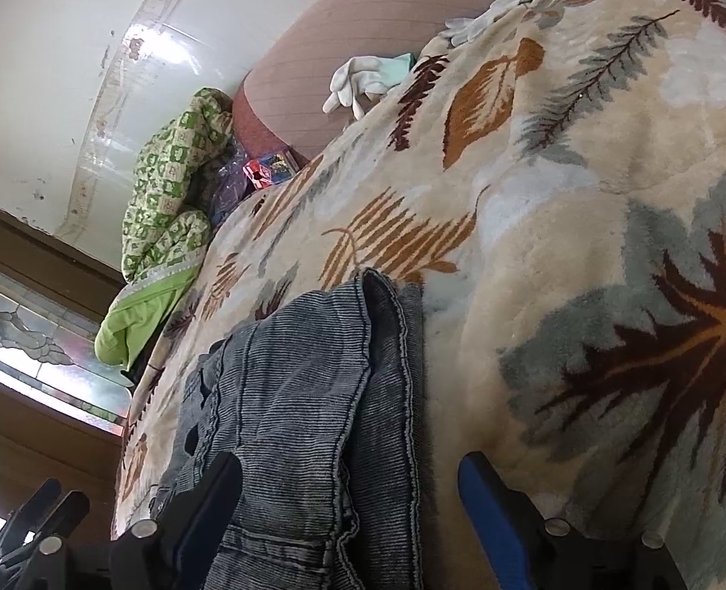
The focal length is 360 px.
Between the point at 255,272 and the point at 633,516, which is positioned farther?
the point at 255,272

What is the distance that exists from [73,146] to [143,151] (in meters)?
0.390

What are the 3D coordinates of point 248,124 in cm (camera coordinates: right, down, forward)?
(-20.8, -33.2, 59.9)

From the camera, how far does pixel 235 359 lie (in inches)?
7.30

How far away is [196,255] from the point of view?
67.1cm

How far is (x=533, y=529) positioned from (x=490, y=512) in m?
0.014

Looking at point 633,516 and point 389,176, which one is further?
point 389,176

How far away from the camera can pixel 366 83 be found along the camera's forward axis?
0.480 metres

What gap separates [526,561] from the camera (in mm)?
55

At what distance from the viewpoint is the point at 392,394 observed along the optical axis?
5.37 inches

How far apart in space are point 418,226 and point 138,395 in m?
0.687

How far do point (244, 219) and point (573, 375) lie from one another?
2.083 ft

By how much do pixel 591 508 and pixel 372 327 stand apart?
11.7 cm

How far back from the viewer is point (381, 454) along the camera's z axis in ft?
0.401

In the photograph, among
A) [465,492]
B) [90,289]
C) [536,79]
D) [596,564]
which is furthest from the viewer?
[90,289]

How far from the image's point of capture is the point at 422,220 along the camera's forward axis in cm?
23.6

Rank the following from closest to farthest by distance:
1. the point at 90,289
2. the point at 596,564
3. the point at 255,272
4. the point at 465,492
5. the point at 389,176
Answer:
the point at 596,564 < the point at 465,492 < the point at 389,176 < the point at 255,272 < the point at 90,289

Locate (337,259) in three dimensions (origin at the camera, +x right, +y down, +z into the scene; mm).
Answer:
(-21, -30, 295)

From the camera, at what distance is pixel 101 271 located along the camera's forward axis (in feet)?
3.604

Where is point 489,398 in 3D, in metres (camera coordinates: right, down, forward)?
(0.047, 0.036, 0.121)

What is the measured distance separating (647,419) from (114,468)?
4.138 feet

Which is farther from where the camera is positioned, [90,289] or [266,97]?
[90,289]

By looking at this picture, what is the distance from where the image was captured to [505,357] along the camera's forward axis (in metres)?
0.121
